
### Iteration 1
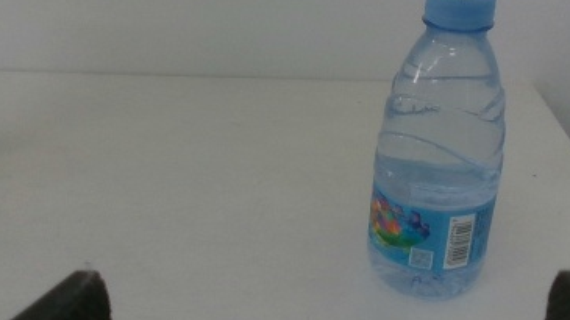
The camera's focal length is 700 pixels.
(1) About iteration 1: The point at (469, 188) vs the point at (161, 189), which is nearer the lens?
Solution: The point at (469, 188) is closer to the camera.

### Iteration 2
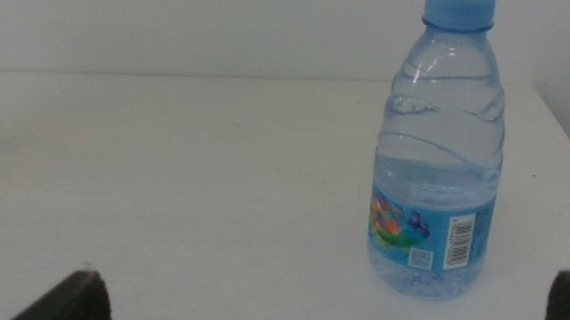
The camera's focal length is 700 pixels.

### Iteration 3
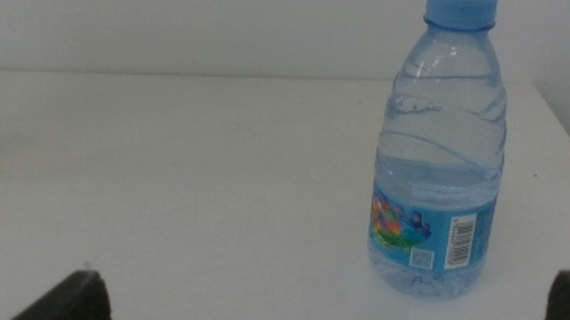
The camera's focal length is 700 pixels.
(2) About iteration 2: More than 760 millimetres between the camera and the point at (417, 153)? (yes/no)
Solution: no
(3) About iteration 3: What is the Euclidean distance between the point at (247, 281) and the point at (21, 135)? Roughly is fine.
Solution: Approximately 245 millimetres.
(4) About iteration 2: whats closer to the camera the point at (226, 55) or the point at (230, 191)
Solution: Closer: the point at (230, 191)
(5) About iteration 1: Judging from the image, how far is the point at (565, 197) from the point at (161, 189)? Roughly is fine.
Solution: About 272 millimetres, straight-line.
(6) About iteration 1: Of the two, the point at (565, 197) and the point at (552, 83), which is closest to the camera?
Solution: The closer one is the point at (565, 197).
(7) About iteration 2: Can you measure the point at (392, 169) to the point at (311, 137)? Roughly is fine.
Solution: Approximately 197 millimetres.
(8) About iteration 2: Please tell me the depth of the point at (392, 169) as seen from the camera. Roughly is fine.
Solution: 350 millimetres, roughly.
